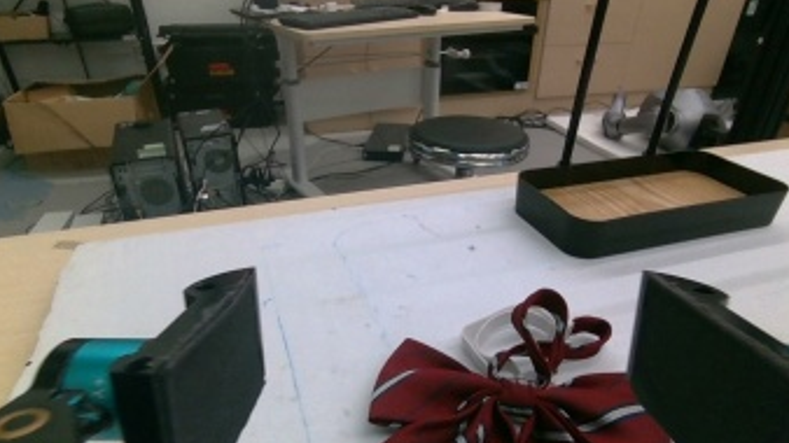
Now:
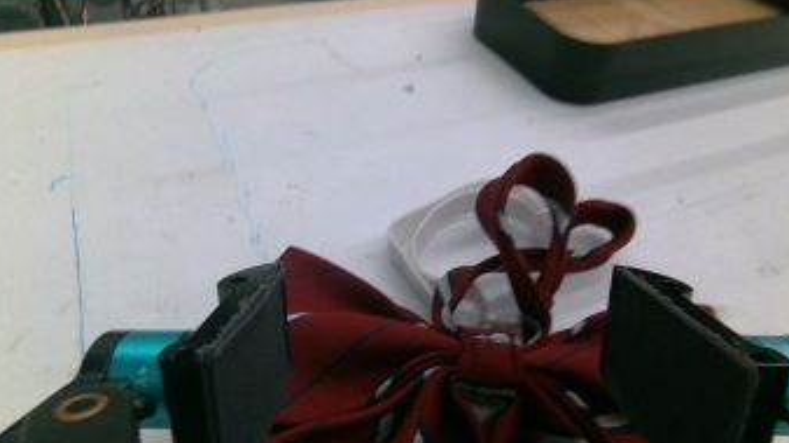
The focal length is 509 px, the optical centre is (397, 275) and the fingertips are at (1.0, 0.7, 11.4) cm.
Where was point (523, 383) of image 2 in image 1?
[536, 406]
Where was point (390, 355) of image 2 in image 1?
[464, 390]
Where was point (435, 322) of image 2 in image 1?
[489, 376]
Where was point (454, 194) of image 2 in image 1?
[499, 312]
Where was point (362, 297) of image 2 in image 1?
[447, 362]
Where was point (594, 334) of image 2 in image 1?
[578, 385]
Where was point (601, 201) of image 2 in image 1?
[591, 317]
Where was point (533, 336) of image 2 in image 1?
[542, 383]
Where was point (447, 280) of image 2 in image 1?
[495, 358]
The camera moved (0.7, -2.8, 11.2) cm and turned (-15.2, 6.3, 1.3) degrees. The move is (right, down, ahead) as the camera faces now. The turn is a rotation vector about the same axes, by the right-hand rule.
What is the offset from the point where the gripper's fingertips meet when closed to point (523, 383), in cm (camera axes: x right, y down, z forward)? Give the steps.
In image 1: (536, 406)
Lens distortion: small
With the camera's turn undone = (536, 406) rotated by (15.2, -6.3, -1.3) degrees = (475, 264)
Disparity in y = 264 - 383 = -119 px
Pixels from centre = 264 - 275 = -11 px
Depth = (focal length · move down - pixels from centre · move ahead) / disparity = (509 · (-2.8) - (-11) · 11.2) / (-119) = (-1425.2 - (-123.2)) / (-119) = -1302 / (-119) = 10.9 cm
Right of the camera = (x - centre x) · depth / focal length = (523 - 397) · 10.9 / 509 = 2.7 cm
Down from the camera = (y - centre y) · depth / focal length = (383 - 275) · 10.9 / 509 = 2.3 cm
From the fingertips = (right, down, depth) - fingertips = (2.7, 2.3, 10.9) - (1.0, 0.7, 11.4) = (1.7, 1.6, -0.5) cm
Between the fingers? maybe
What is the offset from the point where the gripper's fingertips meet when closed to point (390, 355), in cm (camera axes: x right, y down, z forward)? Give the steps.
In image 1: (464, 390)
Lens distortion: small
With the camera's turn undone = (464, 390) rotated by (15.2, -6.3, -1.3) degrees = (407, 252)
Disparity in y = 252 - 355 = -103 px
Pixels from centre = 252 - 275 = -23 px
Depth = (focal length · move down - pixels from centre · move ahead) / disparity = (509 · (-2.8) - (-23) · 11.2) / (-103) = (-1425.2 - (-257.6)) / (-103) = -1167.6 / (-103) = 11.3 cm
Right of the camera = (x - centre x) · depth / focal length = (390 - 397) · 11.3 / 509 = -0.2 cm
Down from the camera = (y - centre y) · depth / focal length = (355 - 275) · 11.3 / 509 = 1.8 cm
From the fingertips = (right, down, depth) - fingertips = (-0.2, 1.8, 11.3) - (1.0, 0.7, 11.4) = (-1.2, 1.1, -0.1) cm
Between the fingers? maybe
